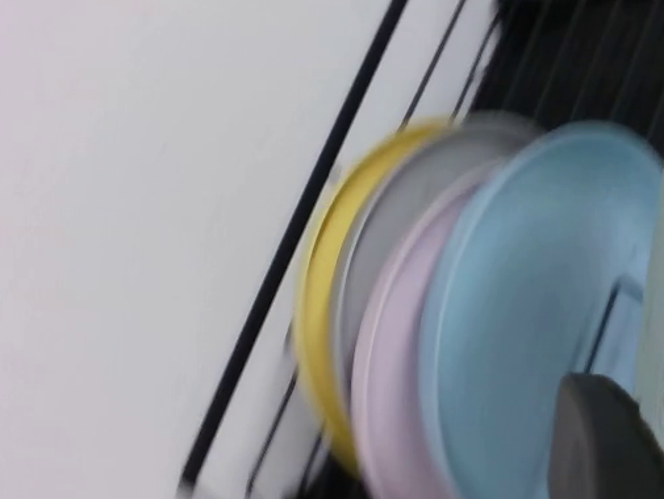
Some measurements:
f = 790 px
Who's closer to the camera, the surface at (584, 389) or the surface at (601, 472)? the surface at (601, 472)
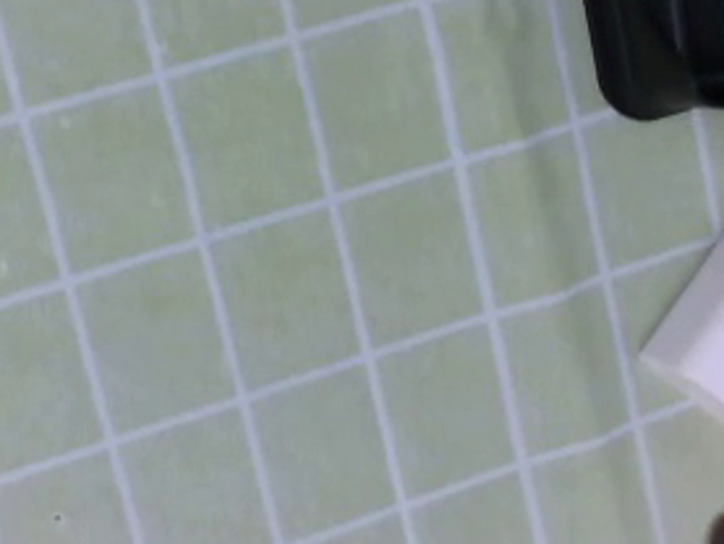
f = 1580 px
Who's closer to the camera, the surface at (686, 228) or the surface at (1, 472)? the surface at (1, 472)
